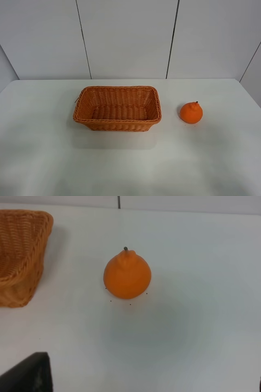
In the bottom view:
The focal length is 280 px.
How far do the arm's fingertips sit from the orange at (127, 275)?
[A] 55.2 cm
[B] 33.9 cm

B

